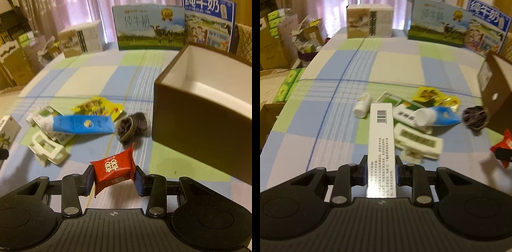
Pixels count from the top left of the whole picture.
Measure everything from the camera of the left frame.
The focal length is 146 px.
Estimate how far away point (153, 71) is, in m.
0.40
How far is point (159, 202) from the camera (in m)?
0.06
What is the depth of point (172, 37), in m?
0.45
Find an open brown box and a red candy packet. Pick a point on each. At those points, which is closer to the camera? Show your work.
Open brown box: at (209, 124), depth ≈ 15.1 cm
Red candy packet: at (113, 171), depth ≈ 12.6 cm
Comparison: 12.6 < 15.1
Closer: red candy packet
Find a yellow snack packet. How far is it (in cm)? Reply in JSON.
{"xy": [99, 107], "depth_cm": 31.0}
